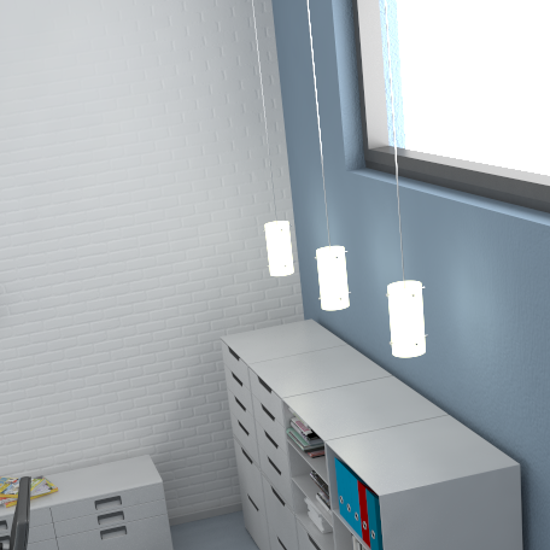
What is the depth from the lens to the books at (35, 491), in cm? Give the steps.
Edges: (0, 503), (54, 483)
Actual size across the view: about 33.5 cm
Size in pixels = sqrt((54 - 0)^2 + (503 - 483)^2) = 58 px
Focal length: about 1070 px
Distance = focal length * actual size / size in pixels = 1070 * 33.5 / 58 = 618.0 cm
